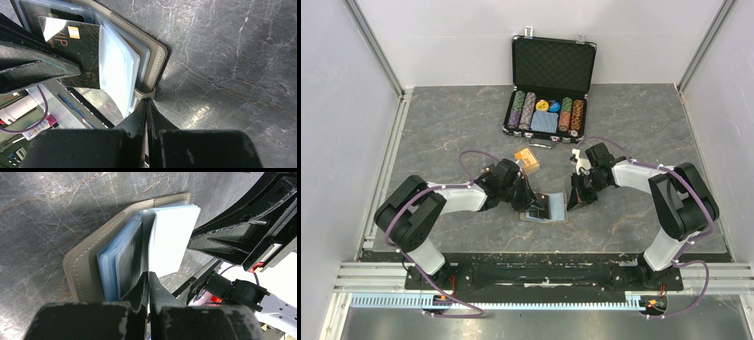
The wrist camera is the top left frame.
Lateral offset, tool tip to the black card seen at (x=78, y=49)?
Looks like 6.7 cm left.

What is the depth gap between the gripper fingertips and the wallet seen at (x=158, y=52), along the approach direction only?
Around 0.7 cm to go.

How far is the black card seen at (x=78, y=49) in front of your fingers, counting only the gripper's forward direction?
About 3.8 cm, forward only.

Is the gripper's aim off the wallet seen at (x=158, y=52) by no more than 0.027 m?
No.

